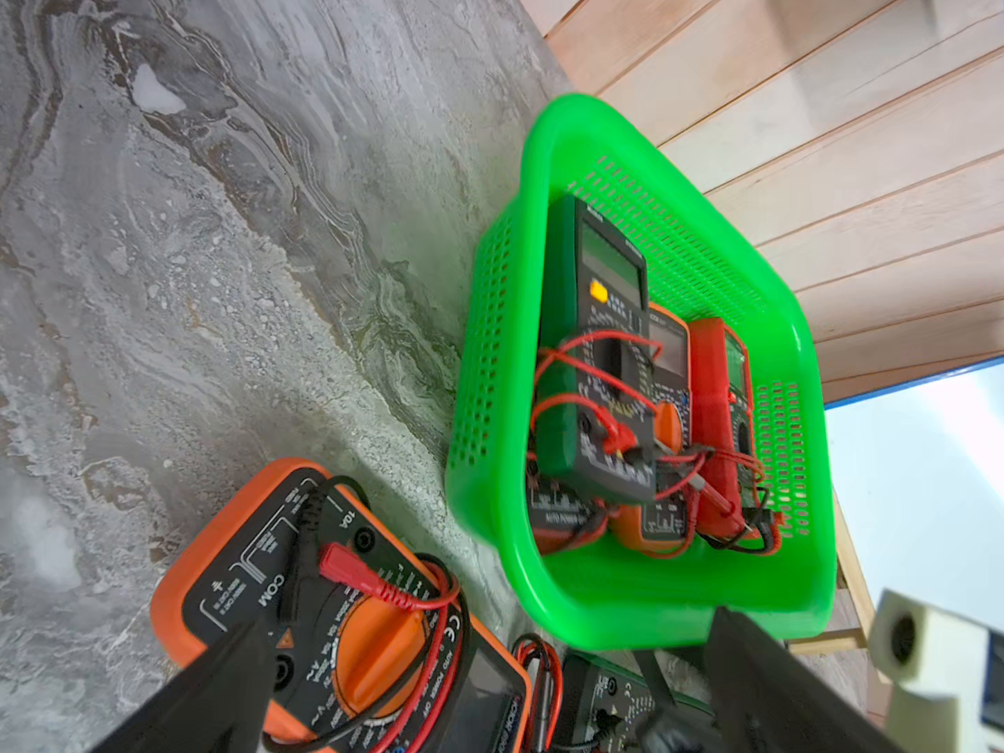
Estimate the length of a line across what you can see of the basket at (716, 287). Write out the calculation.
Physical size: about 26.6 cm
Edges: (615, 111), (648, 647)
Size in pixels = sqrt((648 - 615)^2 + (647 - 111)^2) = 537 px
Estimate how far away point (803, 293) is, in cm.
49.8
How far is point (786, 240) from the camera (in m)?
0.466
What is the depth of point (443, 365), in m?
0.285
